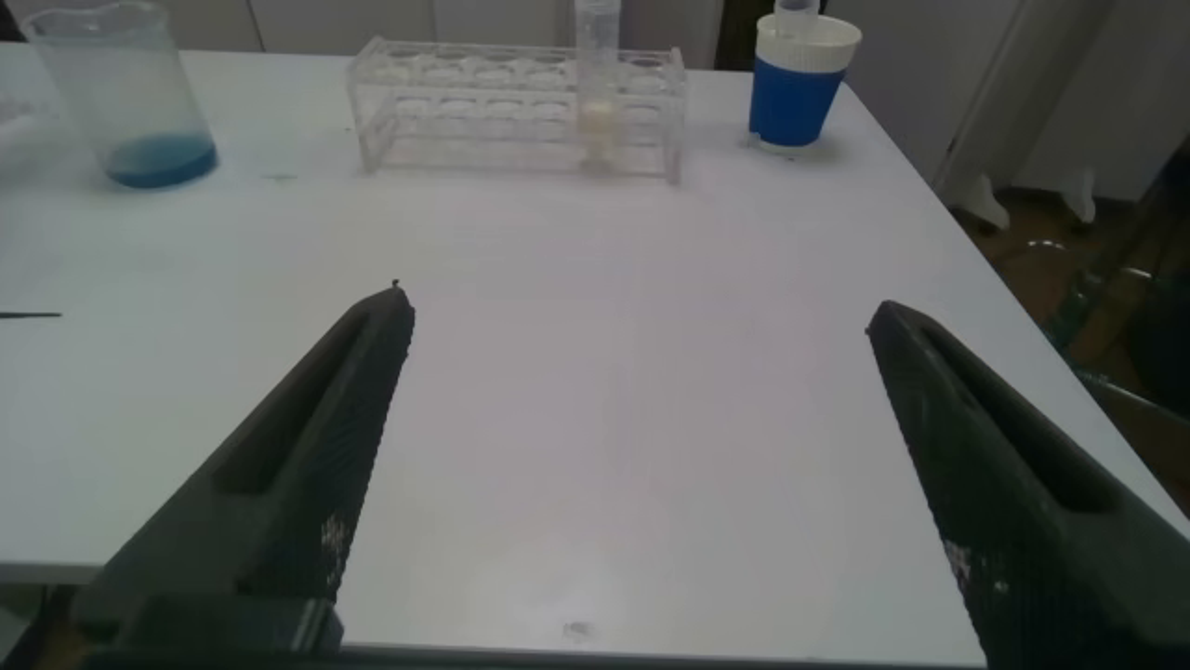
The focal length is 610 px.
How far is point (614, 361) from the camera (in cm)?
31.5
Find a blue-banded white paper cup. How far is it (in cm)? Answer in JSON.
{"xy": [804, 62], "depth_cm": 44.2}
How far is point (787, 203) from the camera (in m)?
0.44
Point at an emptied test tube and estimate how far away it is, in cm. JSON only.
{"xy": [601, 34], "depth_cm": 40.9}
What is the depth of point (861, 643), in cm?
21.4
